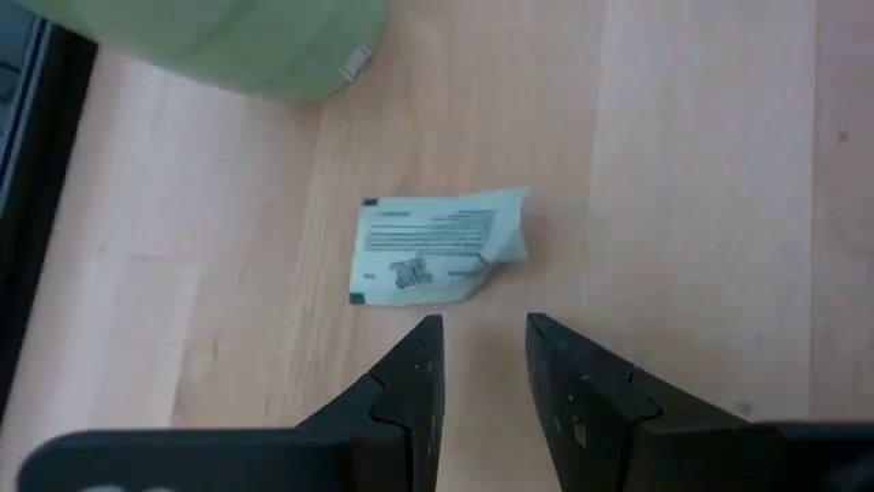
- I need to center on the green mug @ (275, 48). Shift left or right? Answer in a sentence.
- Measured against the claw, the green mug @ (275, 48) lies left.
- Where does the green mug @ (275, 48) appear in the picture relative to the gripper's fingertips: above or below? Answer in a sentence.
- In the picture, the green mug @ (275, 48) is above the gripper's fingertips.
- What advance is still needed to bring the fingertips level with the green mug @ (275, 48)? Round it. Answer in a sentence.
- Along where the gripper points, the separation between its tips and the green mug @ (275, 48) is 0.03m.
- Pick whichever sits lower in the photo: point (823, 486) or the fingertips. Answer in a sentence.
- Point (823, 486) is lower in the photo.
